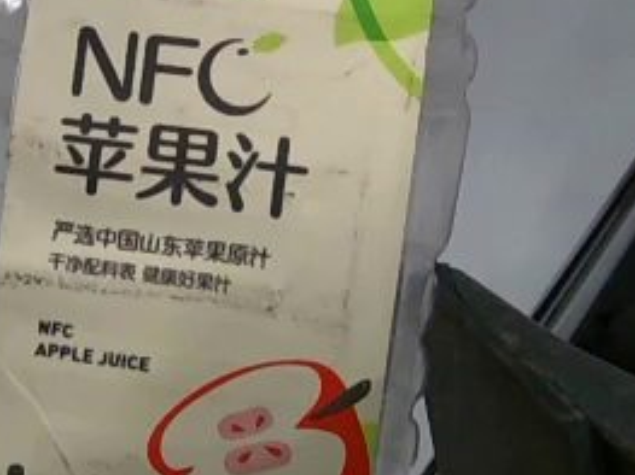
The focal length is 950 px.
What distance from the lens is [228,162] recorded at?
11.8 cm

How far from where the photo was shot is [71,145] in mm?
117

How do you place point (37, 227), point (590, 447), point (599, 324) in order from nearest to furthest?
point (590, 447) < point (37, 227) < point (599, 324)

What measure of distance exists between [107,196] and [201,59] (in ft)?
0.069

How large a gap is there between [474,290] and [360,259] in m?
0.024

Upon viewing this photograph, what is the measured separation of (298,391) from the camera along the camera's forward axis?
0.120 m

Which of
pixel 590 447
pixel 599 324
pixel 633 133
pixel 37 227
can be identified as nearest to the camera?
pixel 590 447

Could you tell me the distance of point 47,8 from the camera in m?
0.116

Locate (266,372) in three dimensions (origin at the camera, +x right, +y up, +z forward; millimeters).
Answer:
(-7, -17, 119)

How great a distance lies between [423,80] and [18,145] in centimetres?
5.3

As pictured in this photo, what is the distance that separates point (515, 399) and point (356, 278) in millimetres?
24

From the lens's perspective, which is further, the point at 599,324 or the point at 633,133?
the point at 633,133

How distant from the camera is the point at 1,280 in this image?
0.117 meters

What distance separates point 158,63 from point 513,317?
0.182 feet

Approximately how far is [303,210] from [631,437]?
0.159 ft

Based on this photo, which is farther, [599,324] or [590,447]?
[599,324]

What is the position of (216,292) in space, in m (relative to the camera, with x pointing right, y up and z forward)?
(-0.013, -0.007, 0.118)

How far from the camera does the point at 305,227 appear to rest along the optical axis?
11.9 cm

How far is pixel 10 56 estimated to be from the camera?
116mm

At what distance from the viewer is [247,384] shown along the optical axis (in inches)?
4.69

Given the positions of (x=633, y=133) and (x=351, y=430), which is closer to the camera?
(x=351, y=430)

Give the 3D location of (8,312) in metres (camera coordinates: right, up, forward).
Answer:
(-0.039, -0.010, 0.117)

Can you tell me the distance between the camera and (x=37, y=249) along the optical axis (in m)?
0.117
